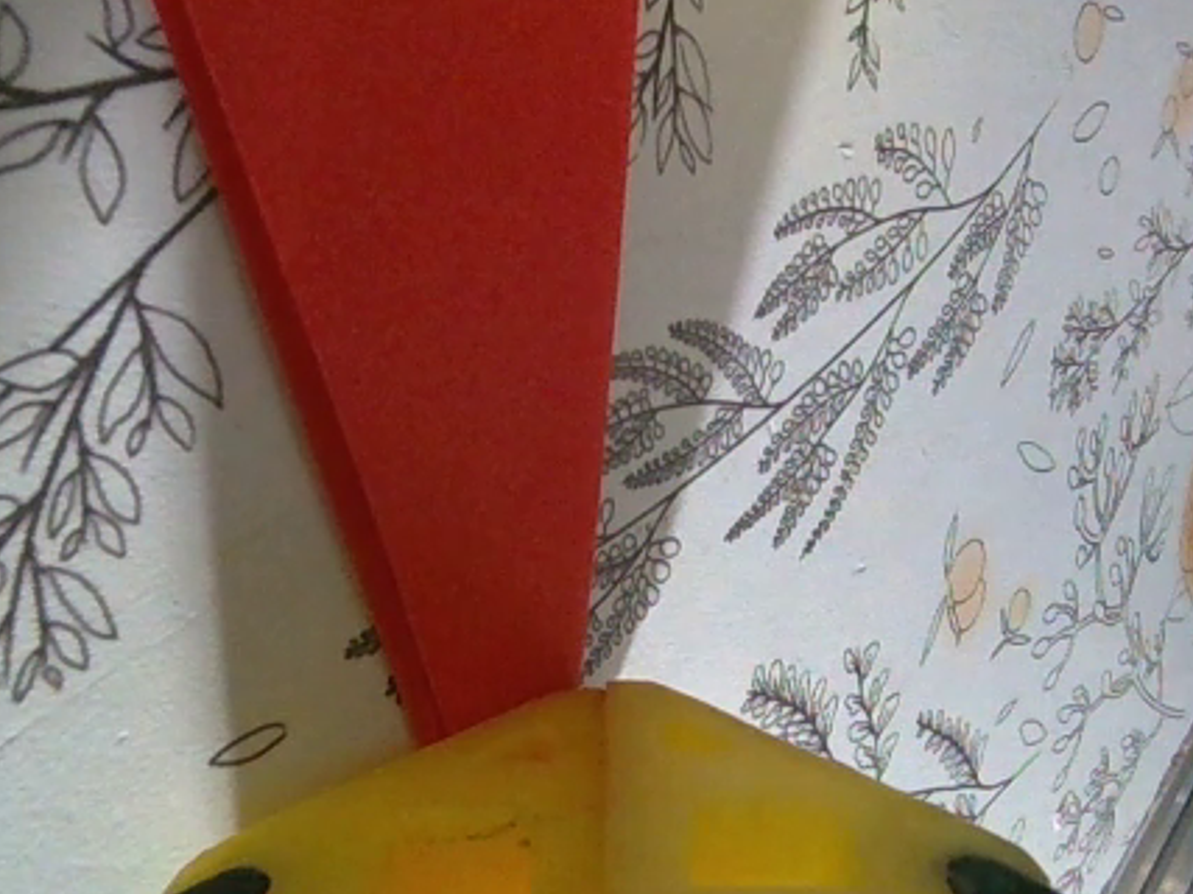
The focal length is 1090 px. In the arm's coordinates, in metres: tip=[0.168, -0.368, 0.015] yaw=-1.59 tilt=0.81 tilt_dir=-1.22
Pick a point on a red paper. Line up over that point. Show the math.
Red paper: at (440, 93)
Spot straight below the gripper: (583, 731)
Gap right in the picture ≈ -0.015 m
Gap up in the picture ≈ 0.055 m
Picture right, in the arm's axes = (cos(yaw), sin(yaw)) = (cos(-1.59), sin(-1.59)) = (-0.019, -1.000)
Picture up, in the arm's axes = (-sin(yaw), cos(yaw)) = (1.000, -0.019)
Move = gap right · picture right + gap up · picture up = -0.015 · (-0.019, -1.000) + 0.055 · (1.000, -0.019) = (0.055, 0.014) m
Goal = tip + move = (0.168, -0.368) + (0.055, 0.014) = (0.223, -0.354) m
Length of the move = √(0.055² + 0.014²) = 0.057 m
Already lined up (within 0.02 m)? 0.057 ≥ 0.02, so no
